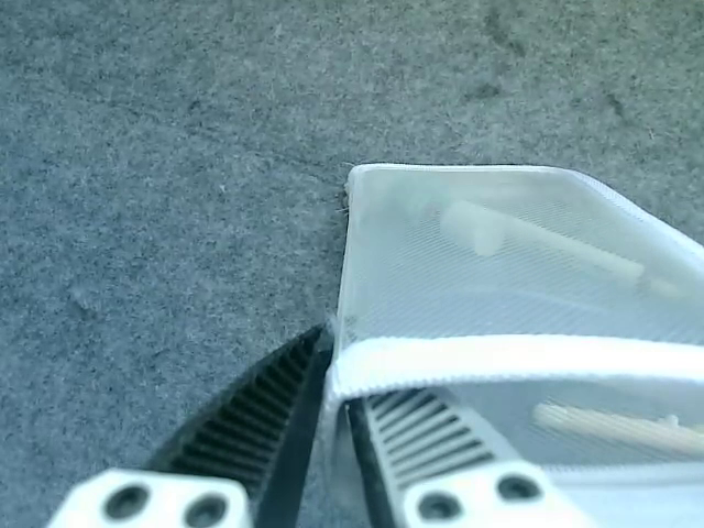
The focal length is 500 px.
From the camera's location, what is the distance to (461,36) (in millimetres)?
274

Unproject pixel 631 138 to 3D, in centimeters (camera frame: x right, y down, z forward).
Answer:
(14.7, -6.5, 26.2)

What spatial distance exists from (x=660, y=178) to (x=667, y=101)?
4.2 cm

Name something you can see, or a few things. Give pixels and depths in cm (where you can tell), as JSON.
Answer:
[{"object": "pale stick", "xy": [528, 235], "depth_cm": 24.9}, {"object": "white mesh pouch", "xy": [495, 265]}, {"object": "grey counter", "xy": [166, 165], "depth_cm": 27.7}]

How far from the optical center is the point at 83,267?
10.78 inches

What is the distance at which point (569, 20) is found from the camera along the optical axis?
0.889 feet

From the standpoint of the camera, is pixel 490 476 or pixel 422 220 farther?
pixel 422 220

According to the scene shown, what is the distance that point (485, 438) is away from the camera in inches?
3.43

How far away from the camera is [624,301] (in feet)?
0.75

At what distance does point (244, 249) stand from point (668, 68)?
245 mm

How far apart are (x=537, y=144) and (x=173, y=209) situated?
19.9 centimetres

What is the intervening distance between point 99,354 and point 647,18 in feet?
1.14

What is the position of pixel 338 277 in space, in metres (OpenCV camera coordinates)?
(-0.006, 0.008, 0.263)

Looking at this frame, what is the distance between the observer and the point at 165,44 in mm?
284

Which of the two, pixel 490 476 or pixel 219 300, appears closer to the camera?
pixel 490 476

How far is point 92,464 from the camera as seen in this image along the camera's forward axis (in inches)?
10.33

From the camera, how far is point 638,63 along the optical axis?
26.6cm

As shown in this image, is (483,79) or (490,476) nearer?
(490,476)
